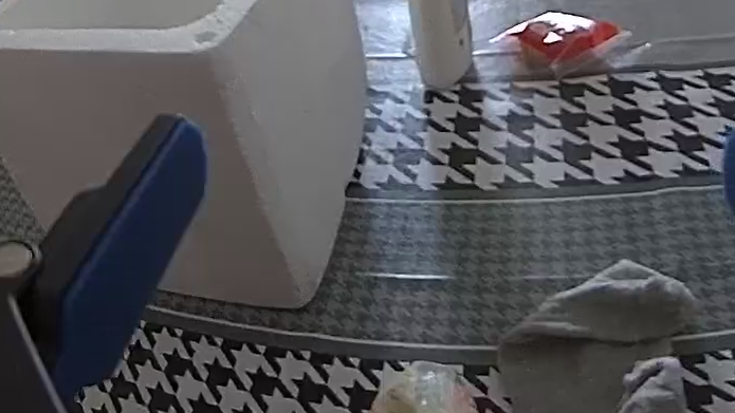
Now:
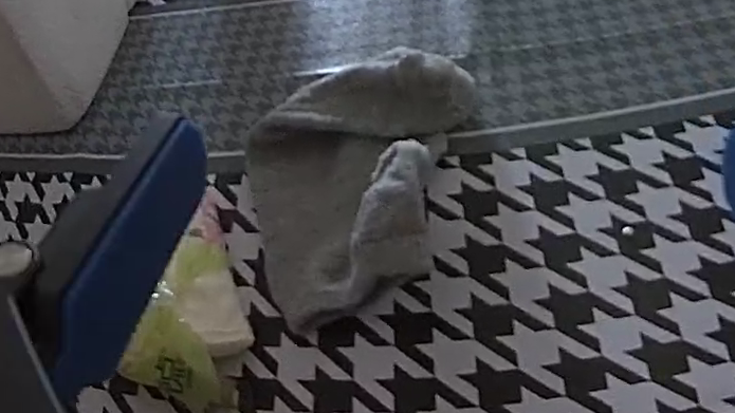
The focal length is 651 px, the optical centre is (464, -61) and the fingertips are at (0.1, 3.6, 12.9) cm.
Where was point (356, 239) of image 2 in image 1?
out of view
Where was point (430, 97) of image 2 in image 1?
[664, 312]
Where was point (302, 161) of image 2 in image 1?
[549, 359]
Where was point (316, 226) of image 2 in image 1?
out of view
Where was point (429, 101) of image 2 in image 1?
[663, 315]
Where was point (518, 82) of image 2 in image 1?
[722, 294]
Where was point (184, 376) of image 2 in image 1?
out of view
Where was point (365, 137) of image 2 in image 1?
[606, 342]
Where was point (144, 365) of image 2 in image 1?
out of view
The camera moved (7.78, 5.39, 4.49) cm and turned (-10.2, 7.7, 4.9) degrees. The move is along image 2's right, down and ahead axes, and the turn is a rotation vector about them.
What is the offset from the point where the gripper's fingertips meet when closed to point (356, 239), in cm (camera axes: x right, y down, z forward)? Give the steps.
In image 1: out of view, so can't triangulate
Depth ≈ 17.3 cm
Right of the camera ≈ -3.1 cm
Down from the camera ≈ 8.7 cm
Offset = (right, down, depth) - fingertips = (-3.1, 8.7, 17.3) - (0.1, 3.6, 12.9) = (-3.2, 5.1, 4.4) cm
Between the fingers? no
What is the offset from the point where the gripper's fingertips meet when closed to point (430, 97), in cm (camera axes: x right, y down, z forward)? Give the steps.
In image 1: (664, 312)
Lens distortion: too large to triangulate
Depth ≈ 23.4 cm
Right of the camera = (x - centre x) × depth / focal length = (430 - 464) × 23.4 / 651 = -1.2 cm
Down from the camera = (y - centre y) × depth / focal length = (97 - (-61)) × 23.4 / 651 = 5.7 cm
Offset = (right, down, depth) - fingertips = (-1.2, 5.7, 23.4) - (0.1, 3.6, 12.9) = (-1.3, 2.1, 10.5) cm
Between the fingers? no
